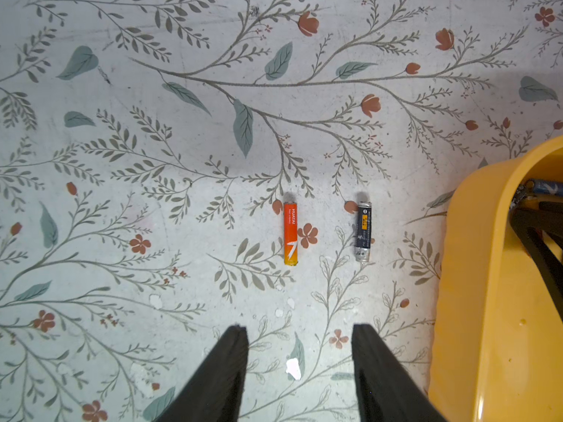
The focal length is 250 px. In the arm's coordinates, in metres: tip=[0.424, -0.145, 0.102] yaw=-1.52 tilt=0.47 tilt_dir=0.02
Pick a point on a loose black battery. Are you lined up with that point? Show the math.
Loose black battery: pixel (363, 231)
Where the gripper would land: (304, 266)
Error right in the picture ≈ 0.043 m
Error up in the picture ≈ 0.026 m
Picture right, in the arm's axes = (cos(yaw), sin(yaw)) = (cos(-1.52), sin(-1.52)) = (0.051, -0.999)
Picture up, in the arm's axes = (-sin(yaw), cos(yaw)) = (0.999, 0.051)
Move = error right * picture right + error up * picture up = 0.043 * (0.051, -0.999) + 0.026 * (0.999, 0.051) = (0.028, -0.042) m
Target = tip + move = (0.424, -0.145) + (0.028, -0.042) = (0.452, -0.187) m
Distance to move = sqrt(0.028^2 + (-0.042)^2) = 0.050 m
Lined up (within 0.02 m)? 0.050 >= 0.02, so no
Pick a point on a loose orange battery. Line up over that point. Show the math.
Loose orange battery: pixel (291, 233)
Where the gripper would land: (304, 266)
Error right in the picture ≈ -0.010 m
Error up in the picture ≈ 0.025 m
Picture right, in the arm's axes = (cos(yaw), sin(yaw)) = (cos(-1.52), sin(-1.52)) = (0.051, -0.999)
Picture up, in the arm's axes = (-sin(yaw), cos(yaw)) = (0.999, 0.051)
Move = error right * picture right + error up * picture up = -0.010 * (0.051, -0.999) + 0.025 * (0.999, 0.051) = (0.024, 0.011) m
Target = tip + move = (0.424, -0.145) + (0.024, 0.011) = (0.448, -0.134) m
Distance to move = sqrt(0.024^2 + 0.011^2) = 0.026 m
Lined up to begin with (within 0.02 m)? 0.026 >= 0.02, so no
